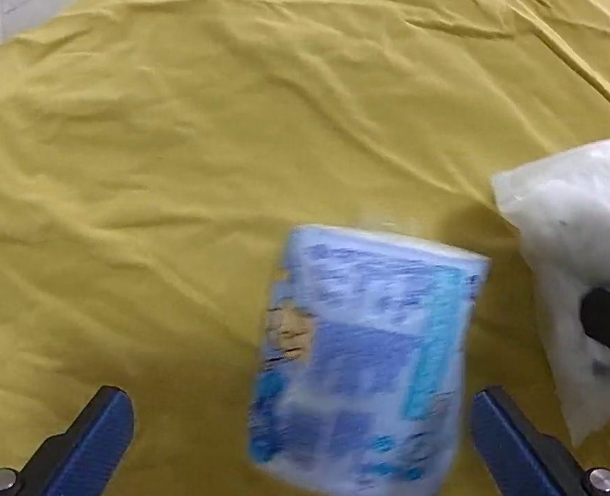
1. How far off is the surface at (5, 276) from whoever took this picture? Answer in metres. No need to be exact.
~0.15 metres
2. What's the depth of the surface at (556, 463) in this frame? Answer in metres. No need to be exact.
~0.07 metres
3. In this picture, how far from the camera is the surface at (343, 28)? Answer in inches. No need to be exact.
~6 inches
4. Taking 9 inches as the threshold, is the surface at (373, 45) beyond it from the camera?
No
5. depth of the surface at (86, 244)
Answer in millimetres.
~153 millimetres
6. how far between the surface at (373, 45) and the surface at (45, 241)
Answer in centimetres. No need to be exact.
~16 centimetres
